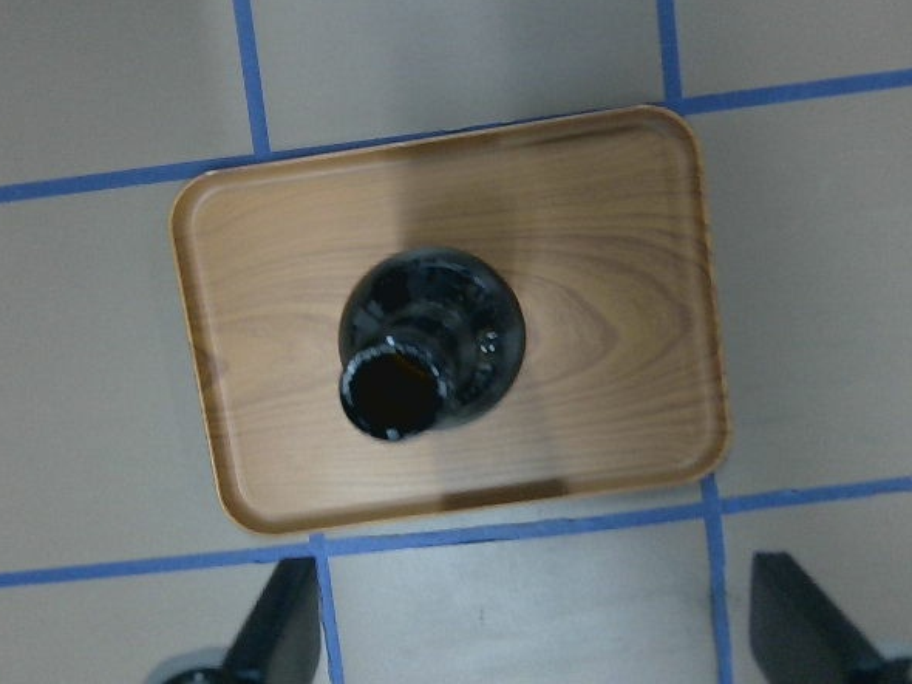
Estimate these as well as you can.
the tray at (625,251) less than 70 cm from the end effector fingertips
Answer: Yes.
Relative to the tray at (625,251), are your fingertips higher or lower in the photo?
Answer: Lower.
